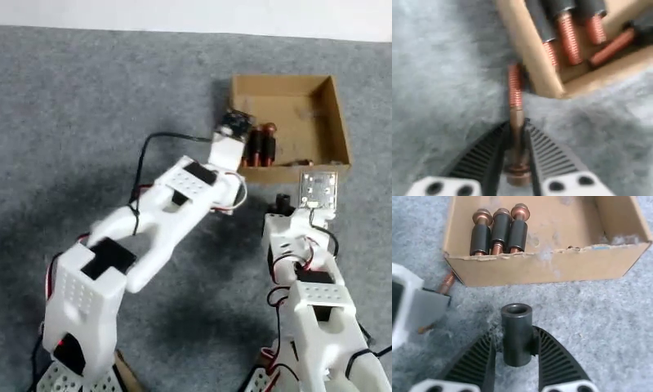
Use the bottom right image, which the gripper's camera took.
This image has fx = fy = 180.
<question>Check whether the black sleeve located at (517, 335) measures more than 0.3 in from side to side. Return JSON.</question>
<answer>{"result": true}</answer>
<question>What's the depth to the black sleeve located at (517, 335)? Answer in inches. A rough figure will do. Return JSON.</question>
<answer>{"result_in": 4}</answer>
